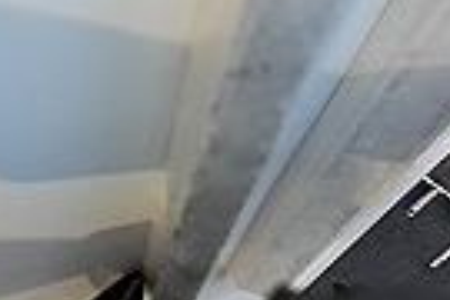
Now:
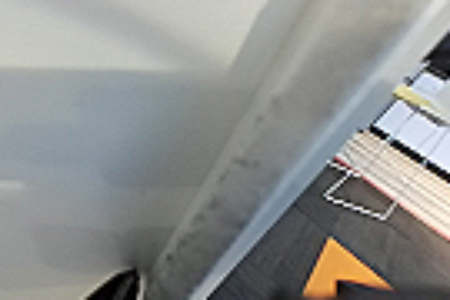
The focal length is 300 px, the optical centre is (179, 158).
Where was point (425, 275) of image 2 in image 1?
out of view
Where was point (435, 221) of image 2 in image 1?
out of view
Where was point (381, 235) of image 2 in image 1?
out of view
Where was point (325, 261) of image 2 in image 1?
out of view
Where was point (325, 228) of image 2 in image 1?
out of view
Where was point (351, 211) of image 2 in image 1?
out of view
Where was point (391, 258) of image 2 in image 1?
out of view
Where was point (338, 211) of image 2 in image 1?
out of view
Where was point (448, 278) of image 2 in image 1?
out of view
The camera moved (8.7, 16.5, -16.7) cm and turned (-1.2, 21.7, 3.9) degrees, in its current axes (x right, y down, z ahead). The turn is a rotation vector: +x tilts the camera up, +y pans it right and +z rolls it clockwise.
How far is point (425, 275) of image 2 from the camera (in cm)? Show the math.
Same point in image 1: out of view, so can't triangulate
Depth ≈ 172.0 cm
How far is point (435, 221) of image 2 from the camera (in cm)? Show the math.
Same point in image 1: out of view, so can't triangulate
Depth ≈ 223.1 cm
